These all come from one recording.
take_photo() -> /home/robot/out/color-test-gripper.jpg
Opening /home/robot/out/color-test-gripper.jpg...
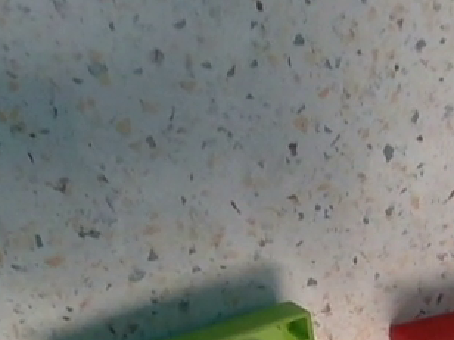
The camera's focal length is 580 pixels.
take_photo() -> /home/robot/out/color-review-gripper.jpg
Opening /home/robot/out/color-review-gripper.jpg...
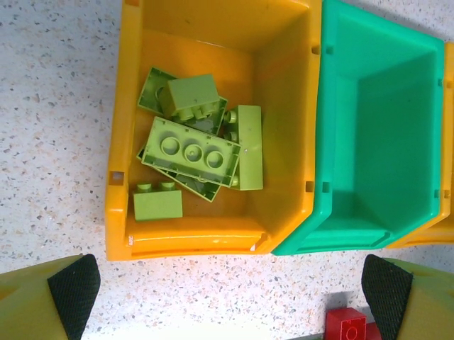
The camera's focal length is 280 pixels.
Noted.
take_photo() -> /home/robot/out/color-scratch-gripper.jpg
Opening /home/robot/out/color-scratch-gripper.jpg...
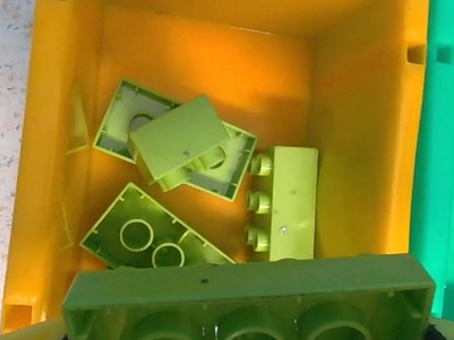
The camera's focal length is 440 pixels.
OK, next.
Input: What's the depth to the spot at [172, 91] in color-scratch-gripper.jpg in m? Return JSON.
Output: {"value_m": 0.20}
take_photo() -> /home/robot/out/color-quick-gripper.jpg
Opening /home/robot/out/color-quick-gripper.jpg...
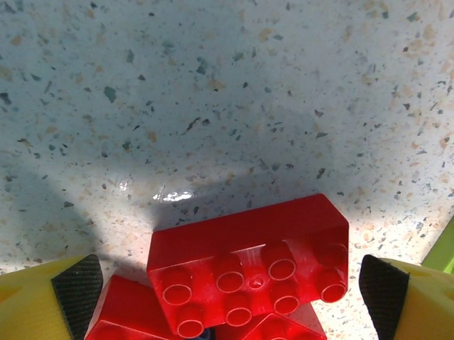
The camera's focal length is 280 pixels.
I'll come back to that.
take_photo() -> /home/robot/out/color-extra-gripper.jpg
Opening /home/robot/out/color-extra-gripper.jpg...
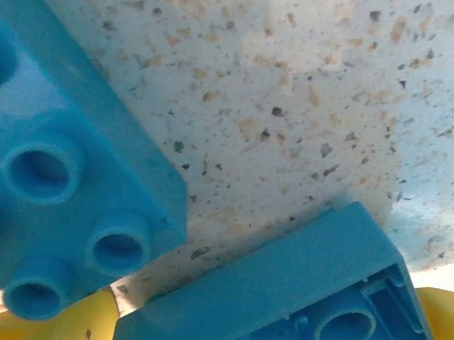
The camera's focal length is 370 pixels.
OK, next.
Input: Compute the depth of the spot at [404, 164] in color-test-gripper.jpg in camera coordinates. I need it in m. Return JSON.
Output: {"value_m": 0.16}
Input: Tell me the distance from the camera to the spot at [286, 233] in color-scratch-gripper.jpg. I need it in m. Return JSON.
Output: {"value_m": 0.18}
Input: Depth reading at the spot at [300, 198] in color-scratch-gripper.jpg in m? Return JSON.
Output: {"value_m": 0.18}
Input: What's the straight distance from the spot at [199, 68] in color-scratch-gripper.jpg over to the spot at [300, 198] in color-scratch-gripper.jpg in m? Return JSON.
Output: {"value_m": 0.08}
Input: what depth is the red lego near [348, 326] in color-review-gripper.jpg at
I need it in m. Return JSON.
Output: {"value_m": 0.26}
